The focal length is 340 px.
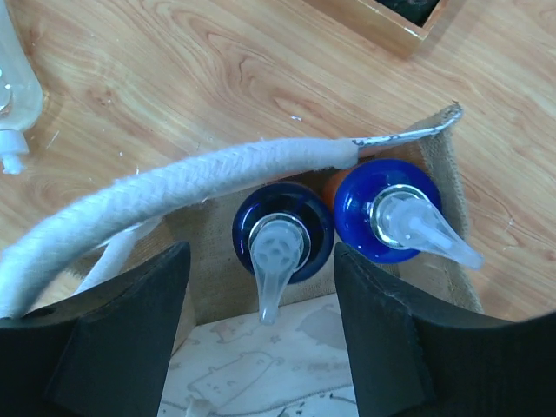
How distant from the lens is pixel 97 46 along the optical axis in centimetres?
31.6

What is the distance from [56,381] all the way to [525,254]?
1.172ft

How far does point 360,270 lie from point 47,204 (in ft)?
1.112

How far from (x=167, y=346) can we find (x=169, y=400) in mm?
128

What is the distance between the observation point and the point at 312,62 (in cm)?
30.3

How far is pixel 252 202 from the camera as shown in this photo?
0.593ft

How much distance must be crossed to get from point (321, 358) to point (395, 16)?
9.95 inches

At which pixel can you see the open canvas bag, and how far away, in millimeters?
(453, 187), 149 millimeters

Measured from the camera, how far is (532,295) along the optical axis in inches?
11.93

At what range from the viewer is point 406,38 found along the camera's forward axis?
26.0cm

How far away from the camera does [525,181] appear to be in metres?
0.296

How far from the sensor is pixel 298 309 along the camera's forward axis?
305mm

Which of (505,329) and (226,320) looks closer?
(505,329)

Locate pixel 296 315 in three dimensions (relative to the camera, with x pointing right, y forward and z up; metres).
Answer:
(0.018, 0.295, -0.096)

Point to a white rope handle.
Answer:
[200,188]

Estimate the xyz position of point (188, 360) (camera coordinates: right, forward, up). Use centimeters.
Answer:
(-6.6, 25.5, -11.8)

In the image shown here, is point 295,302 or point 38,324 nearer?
point 38,324

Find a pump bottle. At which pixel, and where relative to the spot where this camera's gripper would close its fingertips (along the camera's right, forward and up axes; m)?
[282,230], offset (0.010, -0.005, 0.009)

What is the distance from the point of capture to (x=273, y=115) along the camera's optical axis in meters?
0.309

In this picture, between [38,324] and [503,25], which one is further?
[503,25]
